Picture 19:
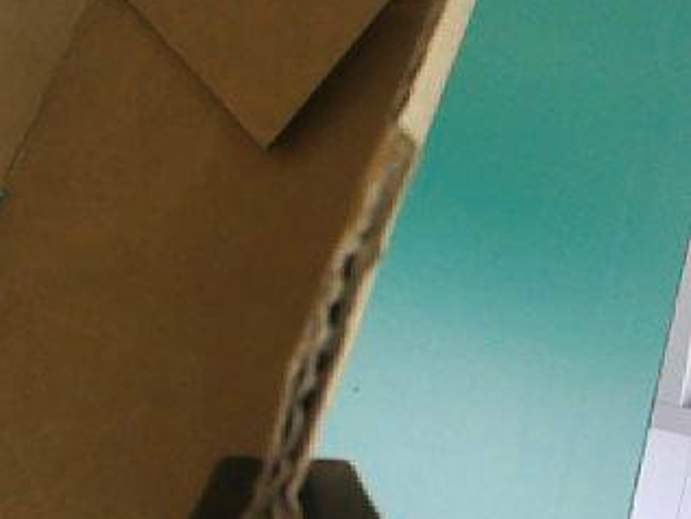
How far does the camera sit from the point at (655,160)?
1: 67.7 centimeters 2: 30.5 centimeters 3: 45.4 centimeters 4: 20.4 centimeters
3
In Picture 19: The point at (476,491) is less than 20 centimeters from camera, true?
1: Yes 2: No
2
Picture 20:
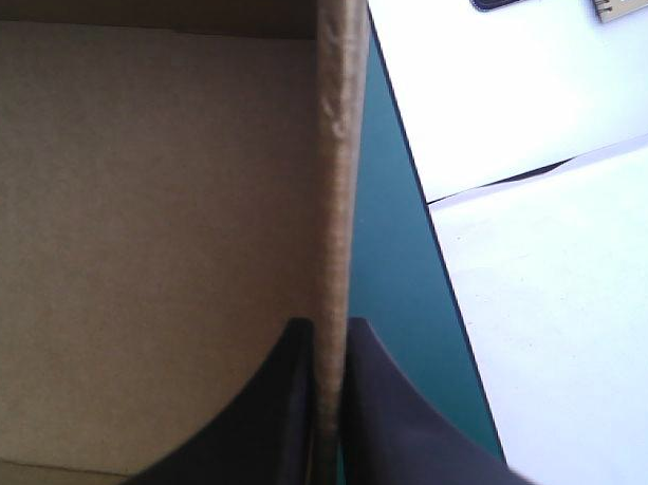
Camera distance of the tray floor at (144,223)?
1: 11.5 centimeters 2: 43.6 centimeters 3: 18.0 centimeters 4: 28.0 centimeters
3
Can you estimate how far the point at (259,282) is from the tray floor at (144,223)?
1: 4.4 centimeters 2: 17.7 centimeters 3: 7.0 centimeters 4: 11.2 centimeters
1
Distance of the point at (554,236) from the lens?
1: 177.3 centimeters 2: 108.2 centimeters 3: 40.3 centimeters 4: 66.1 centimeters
3
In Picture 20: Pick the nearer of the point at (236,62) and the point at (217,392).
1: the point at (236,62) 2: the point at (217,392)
1
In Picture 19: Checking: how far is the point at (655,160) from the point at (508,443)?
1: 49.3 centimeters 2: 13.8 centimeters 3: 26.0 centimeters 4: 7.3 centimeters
2
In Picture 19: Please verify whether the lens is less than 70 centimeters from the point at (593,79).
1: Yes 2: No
1
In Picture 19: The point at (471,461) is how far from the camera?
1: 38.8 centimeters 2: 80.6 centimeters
1
